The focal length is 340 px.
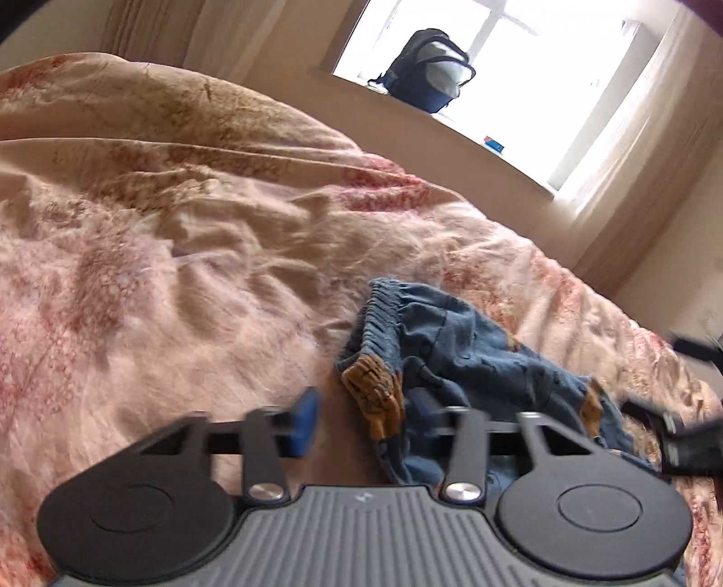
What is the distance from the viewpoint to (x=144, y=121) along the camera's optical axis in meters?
0.236

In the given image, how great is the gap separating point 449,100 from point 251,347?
1690 mm

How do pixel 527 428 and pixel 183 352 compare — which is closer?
pixel 527 428

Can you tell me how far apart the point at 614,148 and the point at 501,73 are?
97.3 cm

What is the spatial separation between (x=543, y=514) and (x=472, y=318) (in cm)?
19.3

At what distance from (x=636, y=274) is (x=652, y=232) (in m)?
0.250

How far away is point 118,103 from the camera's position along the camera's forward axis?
8.59 inches

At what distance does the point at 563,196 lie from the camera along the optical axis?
54.70 inches

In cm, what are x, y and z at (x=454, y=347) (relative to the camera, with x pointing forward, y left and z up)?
(20.6, -5.5, -2.2)

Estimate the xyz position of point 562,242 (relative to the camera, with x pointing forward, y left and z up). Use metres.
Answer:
(1.433, -0.962, 0.348)

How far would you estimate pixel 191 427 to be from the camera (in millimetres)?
81

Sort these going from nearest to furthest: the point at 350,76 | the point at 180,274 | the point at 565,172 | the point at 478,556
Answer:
the point at 478,556 → the point at 180,274 → the point at 350,76 → the point at 565,172

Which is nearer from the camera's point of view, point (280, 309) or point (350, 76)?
point (280, 309)

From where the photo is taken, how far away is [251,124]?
0.300m

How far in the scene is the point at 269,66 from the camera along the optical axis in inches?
47.56

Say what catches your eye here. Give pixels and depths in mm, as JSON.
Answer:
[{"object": "pink floral bedspread", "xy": [181, 253], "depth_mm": 193}, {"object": "dark backpack", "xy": [429, 72], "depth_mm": 1238}]

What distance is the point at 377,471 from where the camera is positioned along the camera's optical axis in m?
0.150

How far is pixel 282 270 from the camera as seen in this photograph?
0.733 ft
